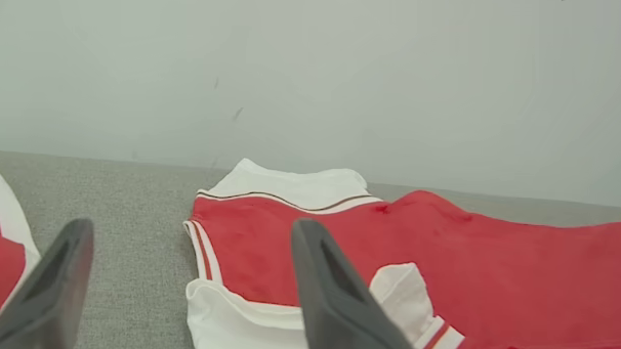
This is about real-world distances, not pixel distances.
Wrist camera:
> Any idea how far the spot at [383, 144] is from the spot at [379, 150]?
9 millimetres
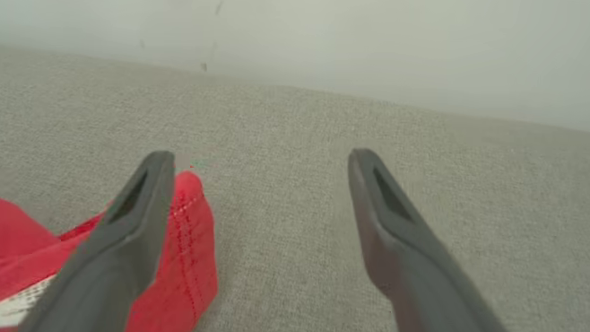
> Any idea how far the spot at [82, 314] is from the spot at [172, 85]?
339 millimetres
